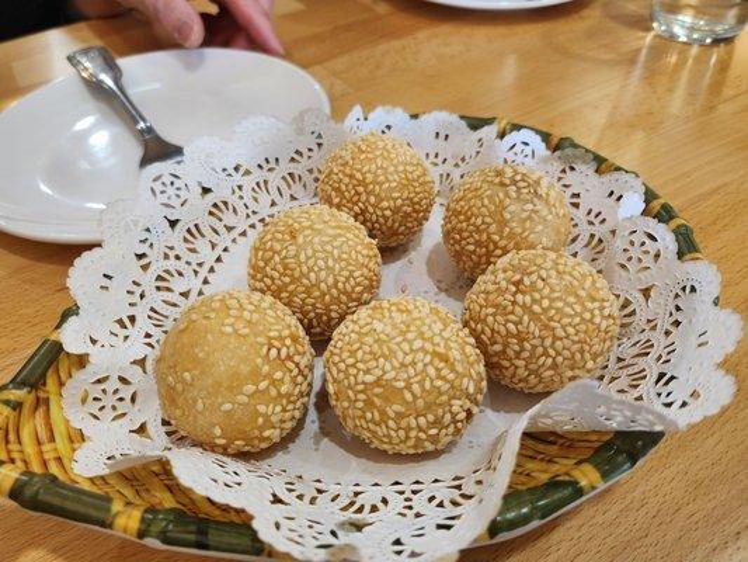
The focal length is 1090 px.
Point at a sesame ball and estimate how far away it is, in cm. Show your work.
Pixel: (404, 375)
Opposite edges: (333, 335), (472, 415)
Size in the image = √((472 − 333)² + (415 − 335)²) = 160 px
Actual size ≈ 5.3 cm
Depth = focal length × actual size / size in the image = 1090 × 5.3 / 160 = 36.1 cm
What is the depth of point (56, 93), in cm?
53.0
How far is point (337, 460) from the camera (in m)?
0.370
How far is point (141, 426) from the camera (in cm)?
37.6
